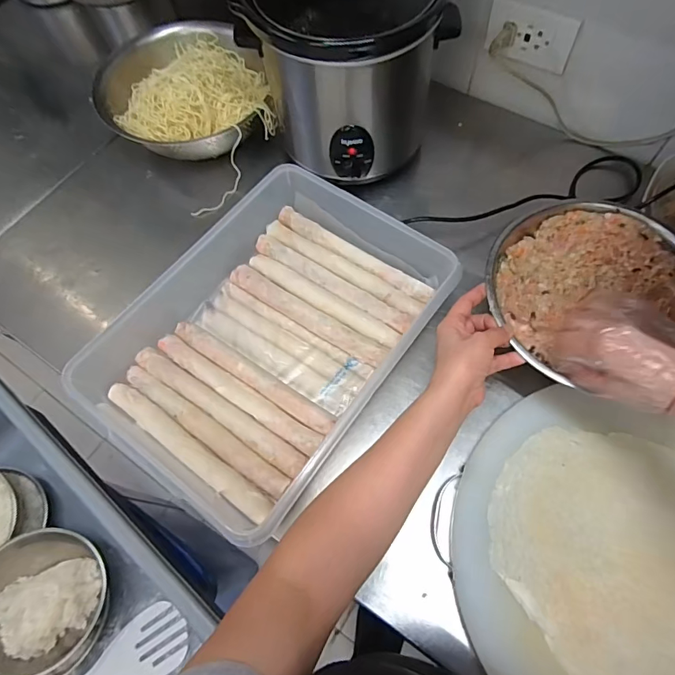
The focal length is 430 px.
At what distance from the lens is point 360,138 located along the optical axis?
1.777 feet

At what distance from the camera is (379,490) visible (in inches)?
13.79

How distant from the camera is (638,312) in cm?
36.3

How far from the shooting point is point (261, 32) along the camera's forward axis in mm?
483

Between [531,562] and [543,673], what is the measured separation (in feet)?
0.287

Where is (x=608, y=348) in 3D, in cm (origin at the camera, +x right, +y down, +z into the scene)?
(22.8, 1.0, 35.3)

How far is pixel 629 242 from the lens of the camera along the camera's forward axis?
475 millimetres

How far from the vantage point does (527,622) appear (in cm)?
38.7

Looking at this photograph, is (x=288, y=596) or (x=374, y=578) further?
(x=374, y=578)

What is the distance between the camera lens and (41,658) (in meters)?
0.581

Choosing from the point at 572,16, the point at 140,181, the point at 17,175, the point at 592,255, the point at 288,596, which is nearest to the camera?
the point at 288,596

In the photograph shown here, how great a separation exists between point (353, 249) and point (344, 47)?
225mm

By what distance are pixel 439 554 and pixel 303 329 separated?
0.287 metres

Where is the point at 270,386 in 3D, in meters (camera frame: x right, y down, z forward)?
(-0.070, 0.054, 0.475)

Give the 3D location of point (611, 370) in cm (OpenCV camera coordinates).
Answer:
(23.2, 2.8, 35.4)

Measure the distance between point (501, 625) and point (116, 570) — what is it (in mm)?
577

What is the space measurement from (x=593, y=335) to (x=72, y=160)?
817 mm

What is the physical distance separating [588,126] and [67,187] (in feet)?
2.479

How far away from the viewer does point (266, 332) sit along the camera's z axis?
0.526m

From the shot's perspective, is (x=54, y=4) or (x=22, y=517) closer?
(x=22, y=517)

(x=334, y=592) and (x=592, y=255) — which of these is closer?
(x=334, y=592)

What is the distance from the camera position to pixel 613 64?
0.533 m

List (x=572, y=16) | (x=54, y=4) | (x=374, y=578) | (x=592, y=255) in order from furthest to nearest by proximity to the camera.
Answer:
(x=54, y=4) > (x=572, y=16) > (x=592, y=255) > (x=374, y=578)
